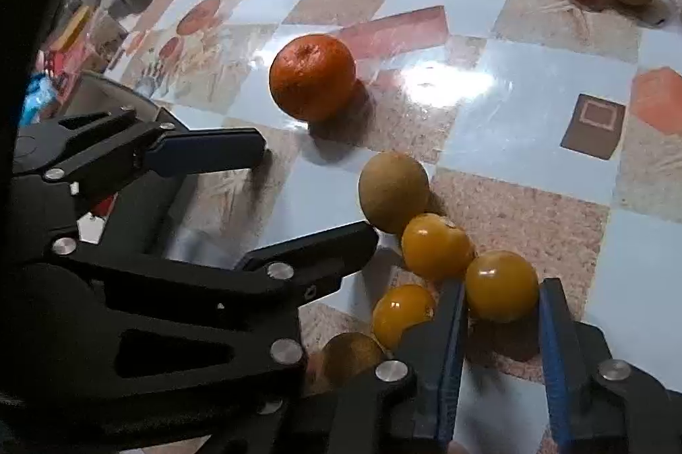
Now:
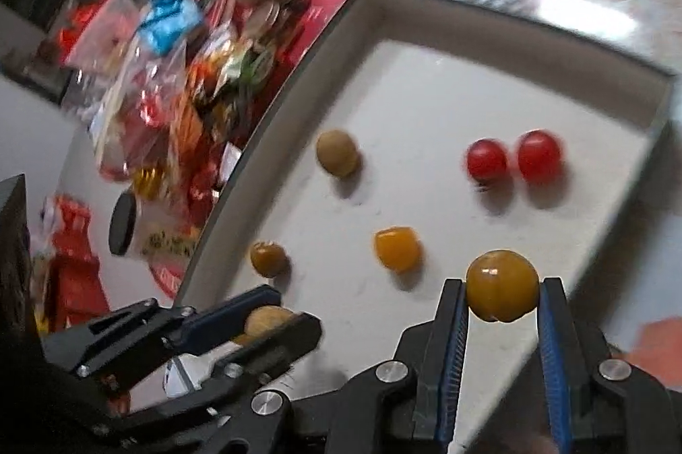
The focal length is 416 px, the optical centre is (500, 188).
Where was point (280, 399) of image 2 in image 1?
on the gripper
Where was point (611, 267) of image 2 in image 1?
hidden
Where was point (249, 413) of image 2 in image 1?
on the gripper
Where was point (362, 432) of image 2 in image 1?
on the gripper
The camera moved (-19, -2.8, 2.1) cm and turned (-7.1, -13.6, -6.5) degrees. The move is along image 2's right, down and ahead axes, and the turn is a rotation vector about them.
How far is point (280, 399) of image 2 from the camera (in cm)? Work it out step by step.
Same point in image 1: it moves with the camera, so can't triangulate
Depth: about 6.3 cm
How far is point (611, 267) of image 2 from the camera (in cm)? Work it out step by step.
Same point in image 1: hidden, so can't triangulate
Depth: about 17.1 cm
